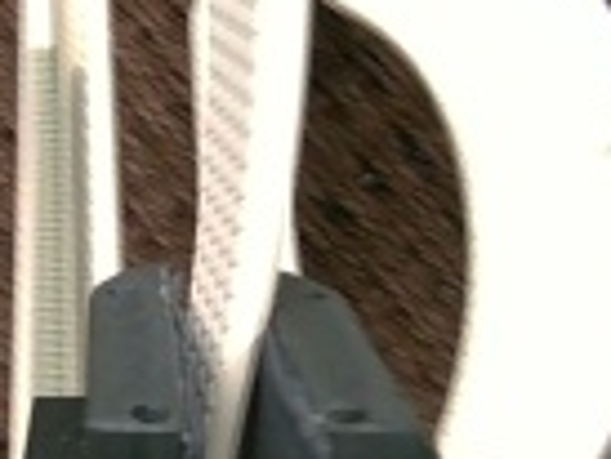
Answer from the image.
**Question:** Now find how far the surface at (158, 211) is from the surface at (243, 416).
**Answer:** about 0.154 m

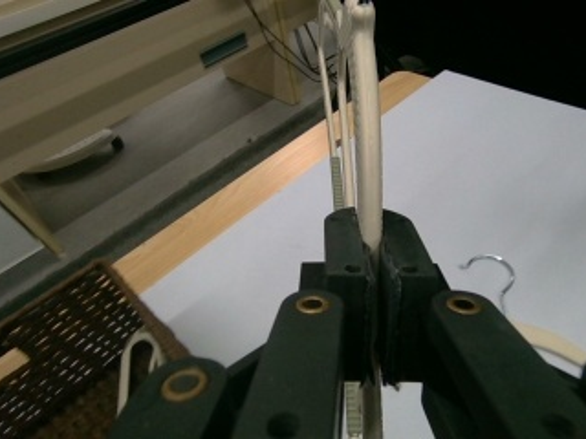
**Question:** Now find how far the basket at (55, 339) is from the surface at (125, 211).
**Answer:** about 1.311 m

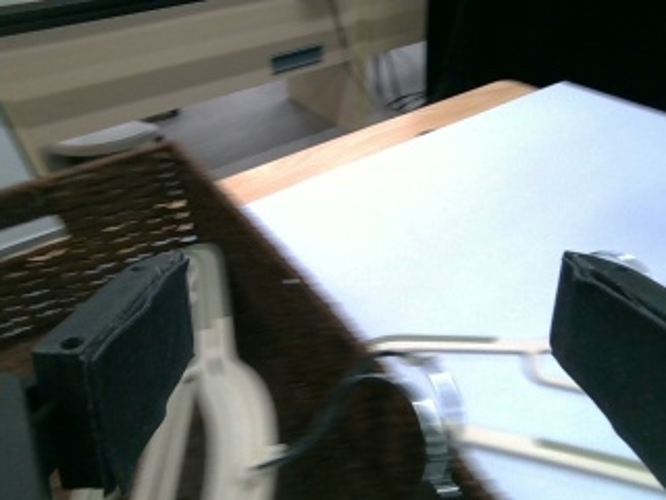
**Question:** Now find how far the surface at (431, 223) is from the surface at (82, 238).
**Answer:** about 0.302 m

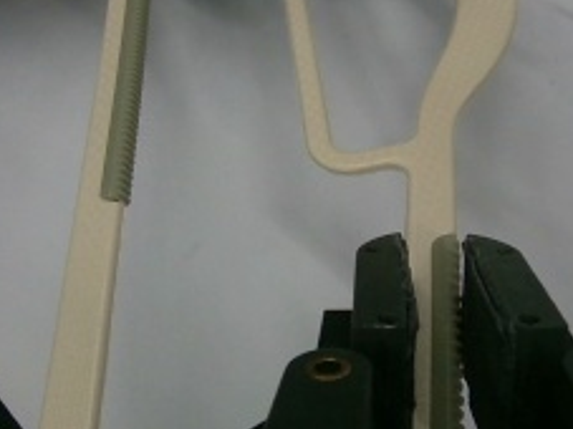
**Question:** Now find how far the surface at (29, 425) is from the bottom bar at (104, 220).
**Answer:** about 0.085 m

